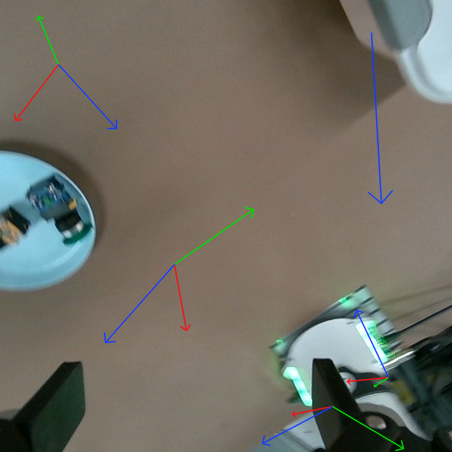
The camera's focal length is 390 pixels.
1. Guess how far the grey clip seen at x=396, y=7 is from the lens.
27.7 cm.
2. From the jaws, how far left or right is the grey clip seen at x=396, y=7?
Right: 13.5 cm.
